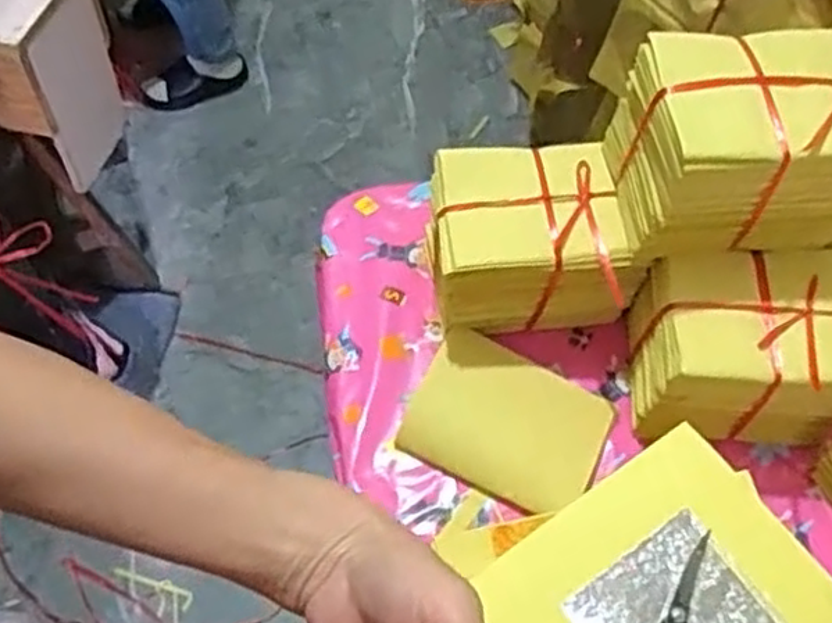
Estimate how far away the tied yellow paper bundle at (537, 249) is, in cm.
73.9
